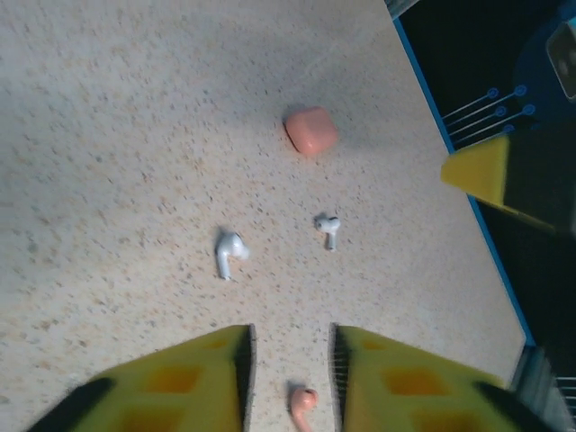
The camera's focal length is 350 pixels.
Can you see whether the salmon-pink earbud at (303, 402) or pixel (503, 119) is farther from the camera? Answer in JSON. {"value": "pixel (503, 119)"}
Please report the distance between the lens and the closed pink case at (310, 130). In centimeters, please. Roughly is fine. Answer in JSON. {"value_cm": 33}
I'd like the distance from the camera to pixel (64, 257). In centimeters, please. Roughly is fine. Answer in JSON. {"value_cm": 18}
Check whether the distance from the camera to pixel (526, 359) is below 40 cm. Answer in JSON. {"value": false}
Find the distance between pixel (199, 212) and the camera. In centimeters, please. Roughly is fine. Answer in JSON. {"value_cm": 25}
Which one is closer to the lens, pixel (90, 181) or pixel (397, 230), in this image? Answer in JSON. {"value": "pixel (90, 181)"}
